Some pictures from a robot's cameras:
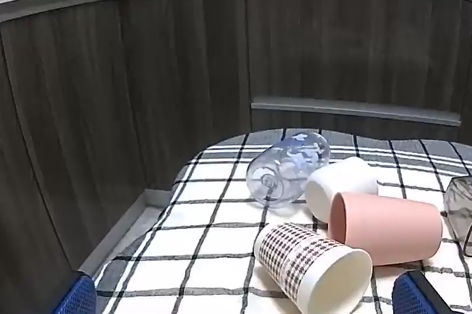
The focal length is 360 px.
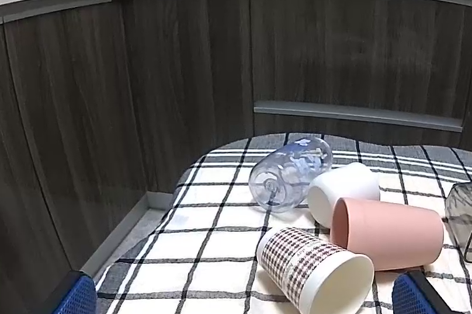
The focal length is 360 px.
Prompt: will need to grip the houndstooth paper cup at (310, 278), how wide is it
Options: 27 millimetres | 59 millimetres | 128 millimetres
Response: 59 millimetres

